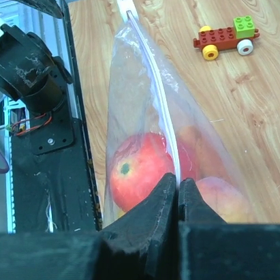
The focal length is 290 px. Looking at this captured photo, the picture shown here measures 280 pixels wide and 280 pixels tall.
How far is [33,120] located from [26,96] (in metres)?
0.060

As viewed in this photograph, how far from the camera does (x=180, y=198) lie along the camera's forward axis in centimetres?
10.7

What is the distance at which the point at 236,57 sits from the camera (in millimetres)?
517

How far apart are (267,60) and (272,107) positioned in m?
0.101

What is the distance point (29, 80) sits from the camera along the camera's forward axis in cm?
44.2

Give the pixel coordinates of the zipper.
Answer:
(155, 94)

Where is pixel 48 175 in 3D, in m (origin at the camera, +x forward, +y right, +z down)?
(0.490, -0.140, 0.056)

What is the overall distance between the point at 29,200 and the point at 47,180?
0.039 meters

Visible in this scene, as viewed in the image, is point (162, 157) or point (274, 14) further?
point (274, 14)

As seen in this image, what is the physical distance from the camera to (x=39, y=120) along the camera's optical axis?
0.535 metres

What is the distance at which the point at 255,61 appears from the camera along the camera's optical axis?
1.653 feet

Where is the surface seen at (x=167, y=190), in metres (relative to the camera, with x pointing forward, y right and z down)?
(0.117, 0.011, 0.020)

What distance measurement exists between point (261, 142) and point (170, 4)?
0.363 meters

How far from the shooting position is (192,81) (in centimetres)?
51.5

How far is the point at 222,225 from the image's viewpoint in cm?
3.5

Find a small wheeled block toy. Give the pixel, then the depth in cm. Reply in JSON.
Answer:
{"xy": [225, 36], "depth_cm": 50.7}

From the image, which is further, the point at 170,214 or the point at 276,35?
the point at 276,35

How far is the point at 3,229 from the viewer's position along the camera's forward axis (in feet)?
1.537
